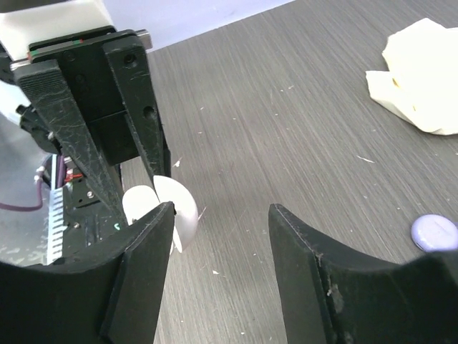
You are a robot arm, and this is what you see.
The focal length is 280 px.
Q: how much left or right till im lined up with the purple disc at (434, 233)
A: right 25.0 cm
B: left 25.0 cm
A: A
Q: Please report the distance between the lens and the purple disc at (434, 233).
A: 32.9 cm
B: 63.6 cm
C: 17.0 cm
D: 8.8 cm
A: A
